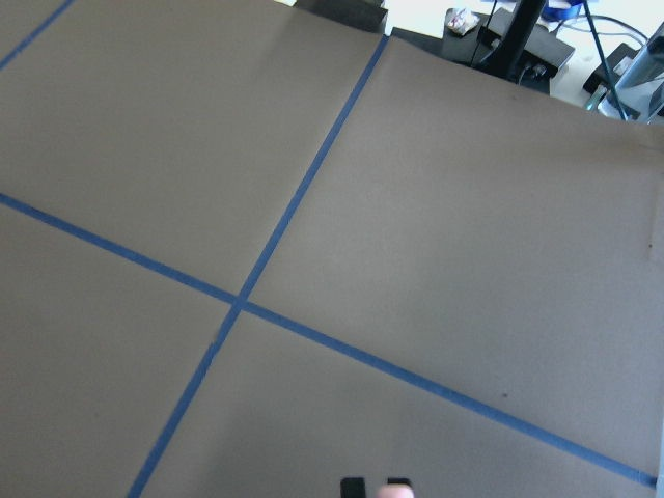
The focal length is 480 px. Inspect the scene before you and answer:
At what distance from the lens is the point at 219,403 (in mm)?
421

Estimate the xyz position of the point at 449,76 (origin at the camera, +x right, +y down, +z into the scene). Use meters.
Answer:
(0.149, -0.219, 0.614)

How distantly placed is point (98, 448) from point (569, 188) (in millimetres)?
543

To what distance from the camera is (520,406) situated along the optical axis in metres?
0.44

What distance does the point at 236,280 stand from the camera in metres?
0.47

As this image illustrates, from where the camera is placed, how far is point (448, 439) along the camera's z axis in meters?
0.42

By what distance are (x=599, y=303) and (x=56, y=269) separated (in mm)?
540

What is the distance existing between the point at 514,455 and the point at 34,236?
0.50m

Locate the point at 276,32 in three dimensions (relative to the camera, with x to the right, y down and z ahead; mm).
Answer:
(-74, -282, 629)

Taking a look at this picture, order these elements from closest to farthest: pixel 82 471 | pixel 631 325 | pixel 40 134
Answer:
pixel 82 471 → pixel 631 325 → pixel 40 134

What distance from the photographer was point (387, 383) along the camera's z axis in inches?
17.26

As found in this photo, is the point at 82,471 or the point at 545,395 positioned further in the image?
the point at 545,395

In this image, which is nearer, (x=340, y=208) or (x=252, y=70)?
(x=340, y=208)

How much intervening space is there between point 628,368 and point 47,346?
1.780 ft

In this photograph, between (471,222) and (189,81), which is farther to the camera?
(189,81)

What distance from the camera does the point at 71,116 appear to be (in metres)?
0.55

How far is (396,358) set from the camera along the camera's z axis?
44.9 cm

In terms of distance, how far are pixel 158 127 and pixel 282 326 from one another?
277mm

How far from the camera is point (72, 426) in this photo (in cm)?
40.3

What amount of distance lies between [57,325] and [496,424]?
0.41 meters

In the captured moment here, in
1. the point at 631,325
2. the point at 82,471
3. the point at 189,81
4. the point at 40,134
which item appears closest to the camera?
the point at 82,471

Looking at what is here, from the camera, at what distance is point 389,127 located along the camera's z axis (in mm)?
571

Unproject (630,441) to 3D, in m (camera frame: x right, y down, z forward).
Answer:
(0.267, 0.175, 0.430)
